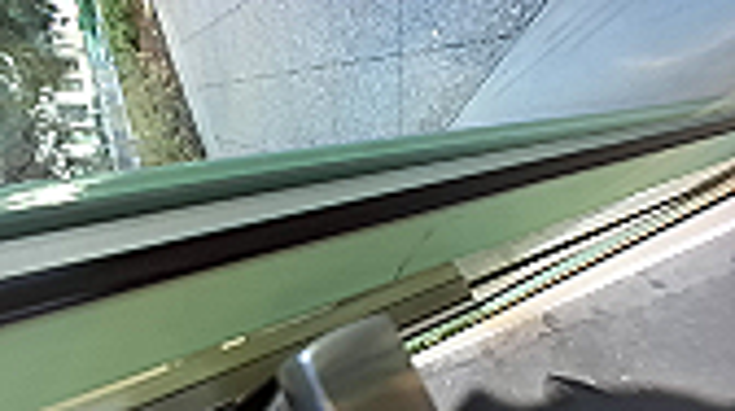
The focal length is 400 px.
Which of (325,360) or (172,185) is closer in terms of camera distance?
(325,360)

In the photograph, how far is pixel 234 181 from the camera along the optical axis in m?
0.162

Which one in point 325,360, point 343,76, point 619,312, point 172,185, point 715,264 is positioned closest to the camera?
point 325,360

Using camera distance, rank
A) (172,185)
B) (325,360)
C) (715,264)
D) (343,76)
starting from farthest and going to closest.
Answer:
(343,76)
(715,264)
(172,185)
(325,360)

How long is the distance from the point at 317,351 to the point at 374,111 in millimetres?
1379

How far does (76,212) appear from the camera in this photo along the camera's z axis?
0.453ft

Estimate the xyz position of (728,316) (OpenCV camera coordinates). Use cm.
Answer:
(79.6, 24.6, 86.6)

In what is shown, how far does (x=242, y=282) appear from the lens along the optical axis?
0.503 ft

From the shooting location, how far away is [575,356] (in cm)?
119.9

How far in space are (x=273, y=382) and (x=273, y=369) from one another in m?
0.055

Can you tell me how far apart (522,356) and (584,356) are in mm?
235

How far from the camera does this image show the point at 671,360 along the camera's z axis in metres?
0.979

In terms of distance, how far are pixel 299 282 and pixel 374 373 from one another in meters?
0.069

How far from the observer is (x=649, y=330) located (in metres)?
1.005

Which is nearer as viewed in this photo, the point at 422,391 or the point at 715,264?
the point at 422,391

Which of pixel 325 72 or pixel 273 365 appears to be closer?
pixel 273 365

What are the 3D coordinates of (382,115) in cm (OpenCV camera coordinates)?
(5.9, -32.0, 140.9)

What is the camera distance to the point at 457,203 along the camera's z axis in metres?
0.182

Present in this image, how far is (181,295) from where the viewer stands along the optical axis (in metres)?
0.143

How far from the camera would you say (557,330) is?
1.227 meters

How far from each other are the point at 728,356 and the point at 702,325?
7.5 cm

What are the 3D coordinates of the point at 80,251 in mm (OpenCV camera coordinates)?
(-92, 15, 127)

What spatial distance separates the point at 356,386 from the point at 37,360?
10.7cm
